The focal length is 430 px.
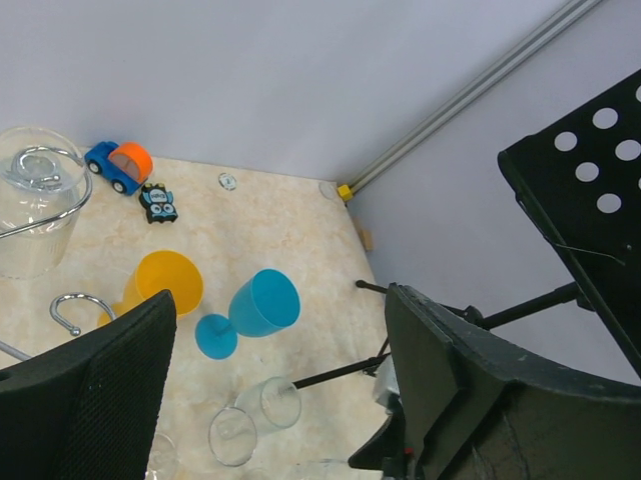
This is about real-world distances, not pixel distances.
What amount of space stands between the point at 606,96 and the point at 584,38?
1.234 feet

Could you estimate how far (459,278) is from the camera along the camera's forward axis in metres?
0.954

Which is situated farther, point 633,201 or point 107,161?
point 107,161

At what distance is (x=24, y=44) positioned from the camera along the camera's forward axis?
0.500 m

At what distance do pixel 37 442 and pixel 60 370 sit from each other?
1.6 centimetres

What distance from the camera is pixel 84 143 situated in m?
0.683

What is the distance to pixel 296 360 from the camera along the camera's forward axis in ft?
2.509

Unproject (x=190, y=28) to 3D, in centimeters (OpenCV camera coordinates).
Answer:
(-17.7, -28.8, 57.3)

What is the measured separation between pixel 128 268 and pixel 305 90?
42.8 centimetres

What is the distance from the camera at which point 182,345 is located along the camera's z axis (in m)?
0.638

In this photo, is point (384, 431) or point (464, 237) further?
point (464, 237)

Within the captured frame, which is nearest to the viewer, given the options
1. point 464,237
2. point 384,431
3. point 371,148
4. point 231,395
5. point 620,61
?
point 384,431

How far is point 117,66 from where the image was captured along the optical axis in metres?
0.579

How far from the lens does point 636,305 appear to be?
0.513 metres

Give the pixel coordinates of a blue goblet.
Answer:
(260,305)

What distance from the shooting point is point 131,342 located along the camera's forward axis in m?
0.099

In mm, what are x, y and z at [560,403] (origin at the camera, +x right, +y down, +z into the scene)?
(31, 21, 58)

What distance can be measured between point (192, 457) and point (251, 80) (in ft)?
1.884
